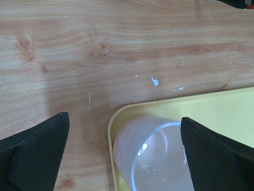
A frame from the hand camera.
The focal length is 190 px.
Measured from the camera, the translucent pink cup located at column 154, row 165 is 26 centimeters away.
The point at column 23, row 35 lies at roughly 22 centimeters from the camera.
Depth comparison of the point at column 128, row 168 and the point at column 182, row 106: the farther is the point at column 182, row 106.
